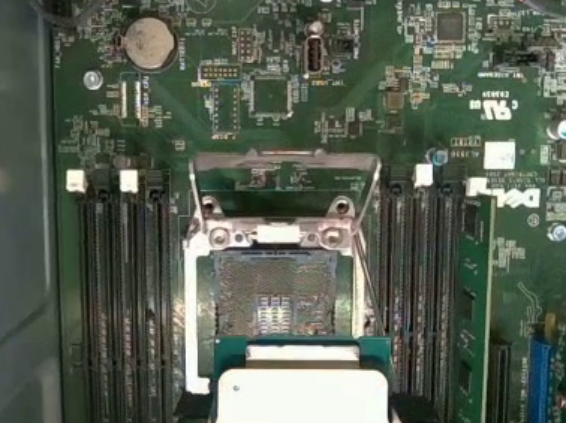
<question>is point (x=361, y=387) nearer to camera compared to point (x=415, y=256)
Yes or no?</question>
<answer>yes</answer>
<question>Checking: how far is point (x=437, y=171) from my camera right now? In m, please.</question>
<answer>0.240 m</answer>
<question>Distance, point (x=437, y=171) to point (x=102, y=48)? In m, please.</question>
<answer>0.145 m</answer>
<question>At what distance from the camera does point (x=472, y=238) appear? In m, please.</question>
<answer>0.237 m</answer>
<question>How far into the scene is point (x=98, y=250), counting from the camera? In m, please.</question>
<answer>0.247 m</answer>
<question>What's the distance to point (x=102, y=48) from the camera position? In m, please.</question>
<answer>0.238 m</answer>
